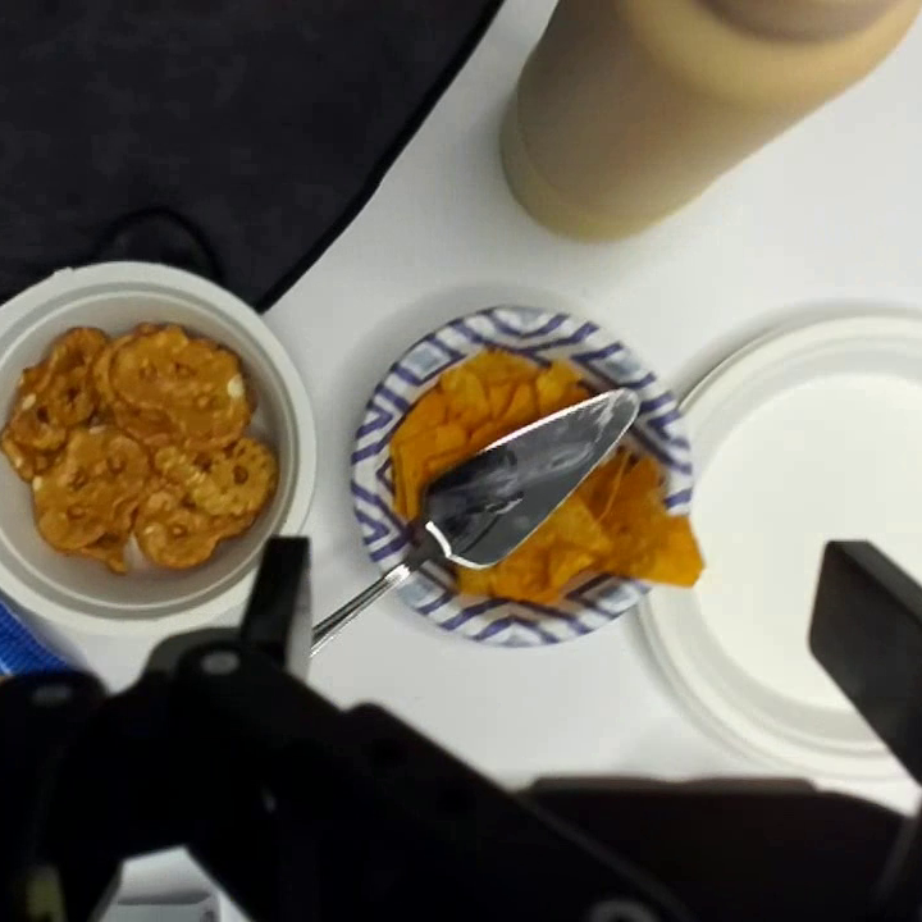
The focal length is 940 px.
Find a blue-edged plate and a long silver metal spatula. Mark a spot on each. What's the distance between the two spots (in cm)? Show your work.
Blue-edged plate: pixel (553, 337), depth ≈ 42.2 cm
Long silver metal spatula: pixel (496, 497), depth ≈ 41.9 cm
Gap across the image ≈ 7.6 cm
Depth gap = 42.2 - 41.9 = 0.3 cm
Total distance = √(gap across the image² + depth gap²) = √(7.6² + 0.3²) = 7.6 cm
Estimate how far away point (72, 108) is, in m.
0.438
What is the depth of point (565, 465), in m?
0.421
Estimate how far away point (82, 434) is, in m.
0.416
